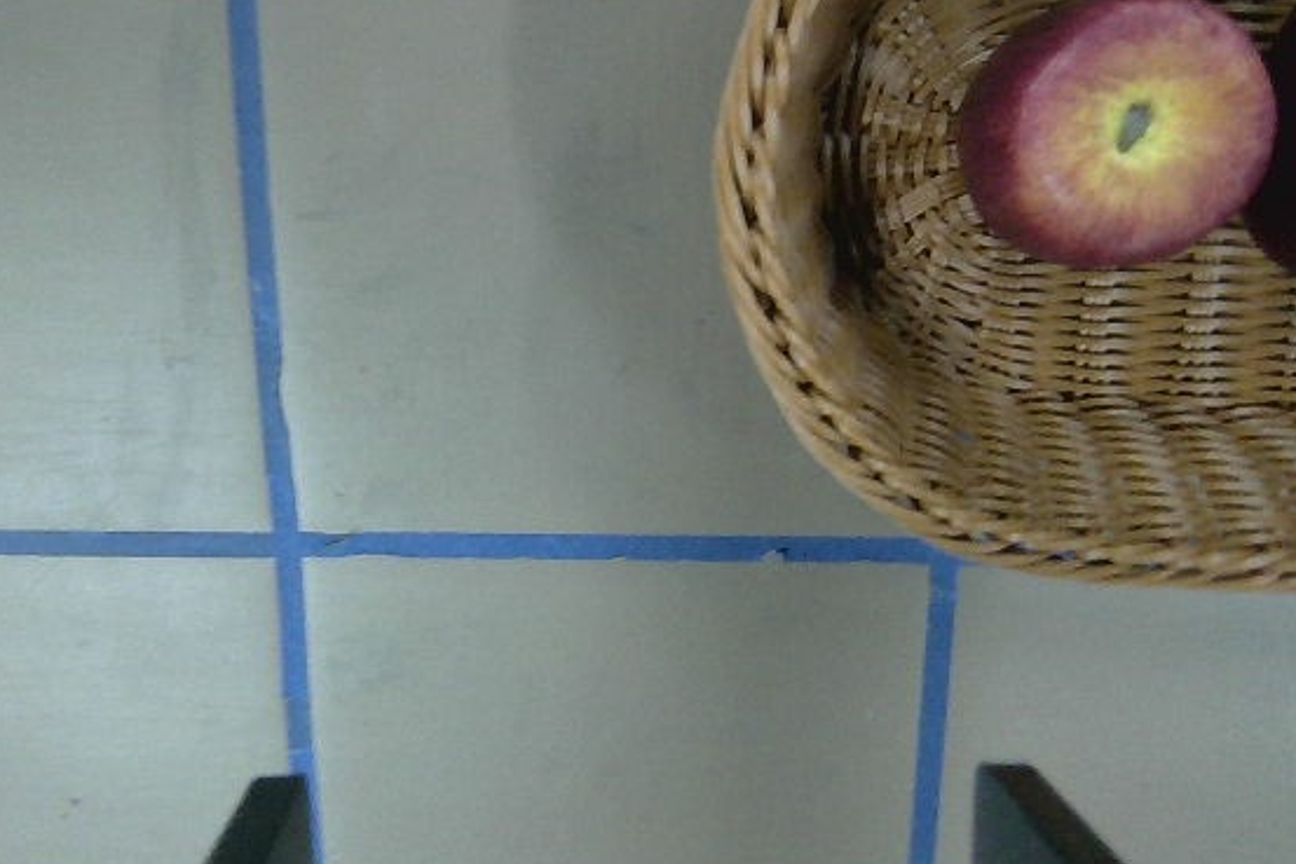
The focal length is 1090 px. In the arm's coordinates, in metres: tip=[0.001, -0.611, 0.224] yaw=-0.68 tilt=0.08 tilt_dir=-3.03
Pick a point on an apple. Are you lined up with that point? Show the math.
Apple: at (1116, 122)
Where the gripper would land: (625, 459)
Error right in the image ≈ 0.123 m
Error up in the image ≈ 0.105 m
Image right, in the arm's axes = (cos(yaw), sin(yaw)) = (cos(-0.68), sin(-0.68)) = (0.778, -0.629)
Image up, in the arm's axes = (-sin(yaw), cos(yaw)) = (0.629, 0.778)
Move = error right × image right + error up × image up = 0.123 × (0.778, -0.629) + 0.105 × (0.629, 0.778) = (0.162, 0.004) m
Goal = tip + move = (0.001, -0.611) + (0.162, 0.004) = (0.163, -0.607) m
Distance to move = √(0.162² + 0.004²) = 0.162 m
Lined up (within 0.02 m)? 0.162 ≥ 0.02, so no
